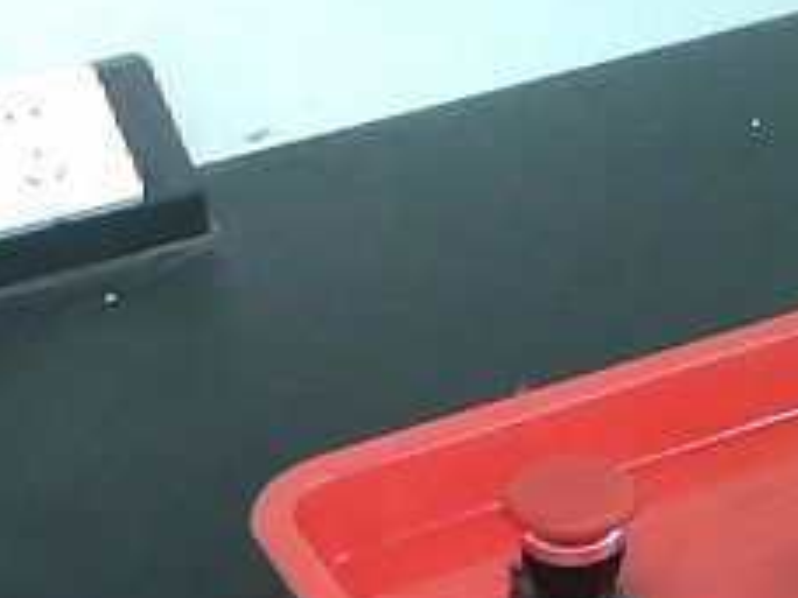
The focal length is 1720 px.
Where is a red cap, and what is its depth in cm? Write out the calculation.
Pixel: (572, 498)
Opposite edges: (505, 503), (635, 503)
Size in pixels = 635 − 505 = 130 px
Real size ≈ 3.6 cm
Distance from the camera = focal length × real size ÷ size in pixels = 1720 × 3.6 ÷ 130 = 47.6 cm
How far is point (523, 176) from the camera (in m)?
0.869
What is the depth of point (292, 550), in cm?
56.4
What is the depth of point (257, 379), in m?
0.728
